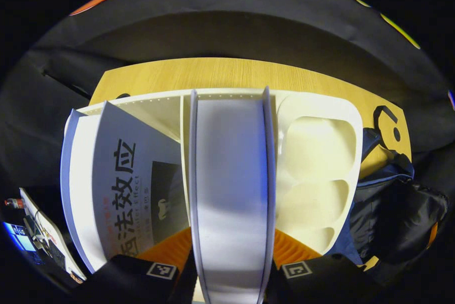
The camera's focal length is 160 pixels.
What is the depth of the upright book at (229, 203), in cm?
8.7
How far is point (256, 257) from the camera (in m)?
0.078
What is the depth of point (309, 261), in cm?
6.1
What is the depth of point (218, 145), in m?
0.085
